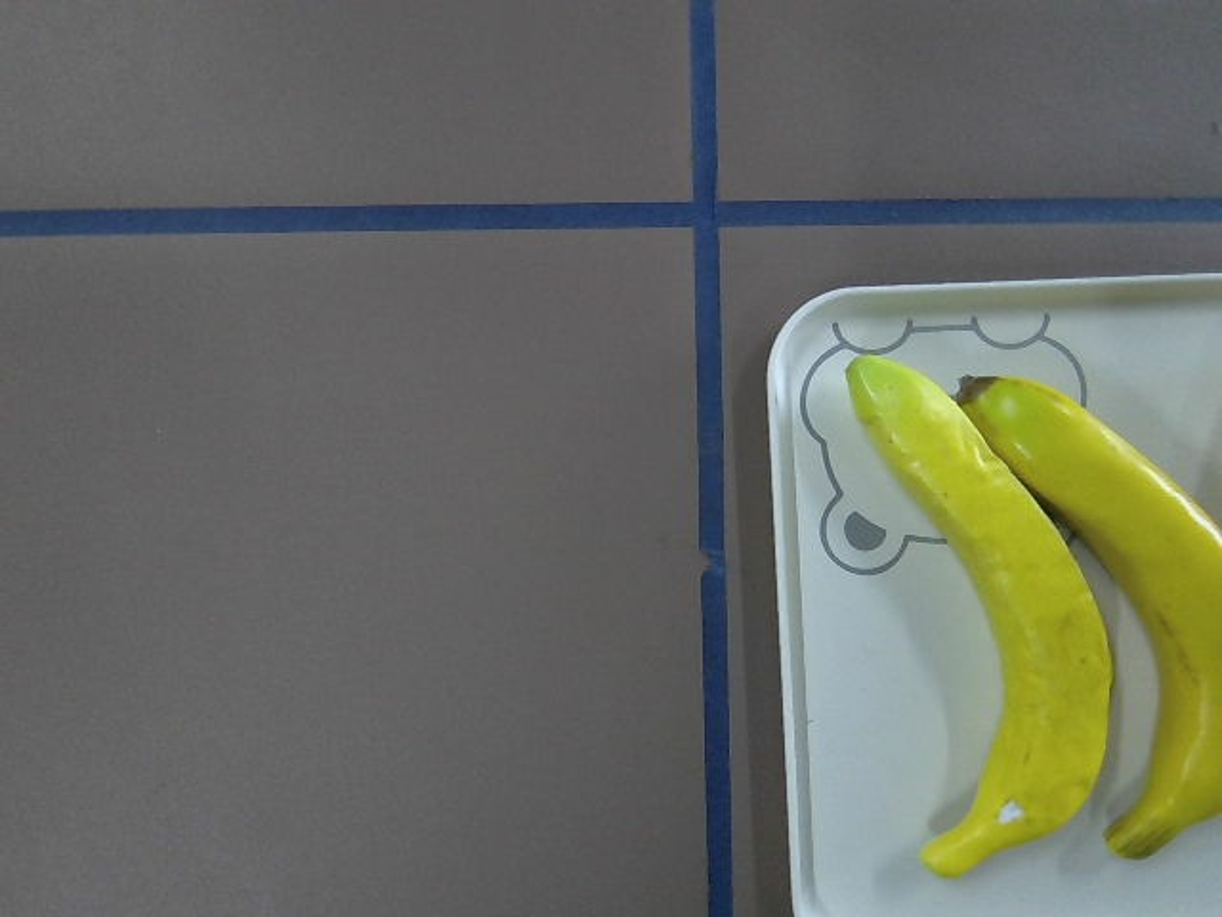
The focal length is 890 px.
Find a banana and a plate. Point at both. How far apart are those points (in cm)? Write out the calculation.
Banana: pixel (1045, 753), depth ≈ 32.7 cm
Plate: pixel (888, 654), depth ≈ 35.0 cm
Offset in the image plane ≈ 6.0 cm
Depth offset = 35.0 - 32.7 = 2.3 cm
Total distance = √(offset in the image plane² + depth offset²) = √(6.0² + 2.3²) = 6.4 cm
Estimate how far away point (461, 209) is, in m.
0.345
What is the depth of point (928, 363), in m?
0.350
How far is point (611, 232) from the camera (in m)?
0.346
